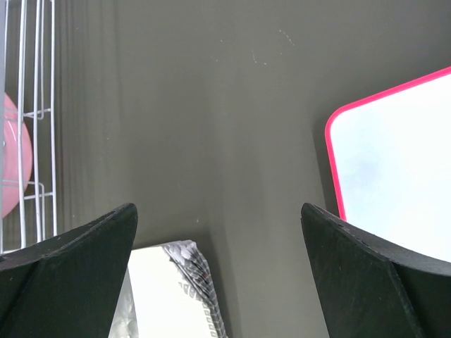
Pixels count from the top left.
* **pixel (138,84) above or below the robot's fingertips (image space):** above
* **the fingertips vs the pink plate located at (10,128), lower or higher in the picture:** lower
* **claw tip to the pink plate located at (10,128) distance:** 37.7 centimeters
